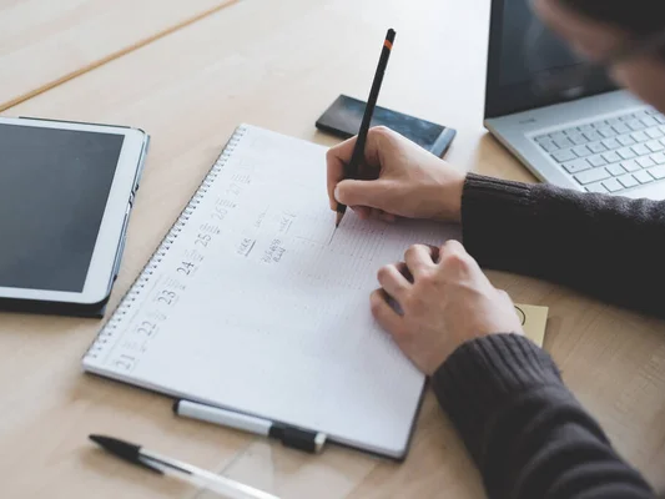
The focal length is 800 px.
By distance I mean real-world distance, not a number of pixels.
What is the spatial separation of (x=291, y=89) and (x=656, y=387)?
2.02ft

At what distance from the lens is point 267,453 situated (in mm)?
688

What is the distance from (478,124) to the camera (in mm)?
1063

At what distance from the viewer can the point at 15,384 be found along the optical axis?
2.43 ft

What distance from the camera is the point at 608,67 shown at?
53 cm

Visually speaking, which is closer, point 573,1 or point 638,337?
point 573,1

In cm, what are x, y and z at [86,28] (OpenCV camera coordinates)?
(-36, -33, 118)

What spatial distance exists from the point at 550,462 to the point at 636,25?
1.10 feet

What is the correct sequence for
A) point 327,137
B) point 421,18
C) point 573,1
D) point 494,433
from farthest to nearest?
1. point 421,18
2. point 327,137
3. point 494,433
4. point 573,1

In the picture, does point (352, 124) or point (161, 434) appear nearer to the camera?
point (161, 434)

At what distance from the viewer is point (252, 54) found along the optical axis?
1.16 meters

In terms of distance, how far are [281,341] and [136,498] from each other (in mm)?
191

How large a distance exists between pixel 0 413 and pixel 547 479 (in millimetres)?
475

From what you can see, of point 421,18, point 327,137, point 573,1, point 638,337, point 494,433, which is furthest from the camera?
point 421,18

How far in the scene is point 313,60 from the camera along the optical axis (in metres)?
1.15

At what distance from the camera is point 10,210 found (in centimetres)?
87

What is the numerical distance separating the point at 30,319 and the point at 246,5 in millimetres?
665

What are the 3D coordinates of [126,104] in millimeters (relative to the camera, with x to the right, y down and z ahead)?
(-271, -191, 1057)

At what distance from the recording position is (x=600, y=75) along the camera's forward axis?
1.04m

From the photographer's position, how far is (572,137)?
39.9 inches

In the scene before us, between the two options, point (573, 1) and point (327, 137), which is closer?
point (573, 1)

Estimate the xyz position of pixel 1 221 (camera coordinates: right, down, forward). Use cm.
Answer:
(-35, -3, 85)

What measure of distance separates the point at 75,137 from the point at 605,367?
2.14 feet
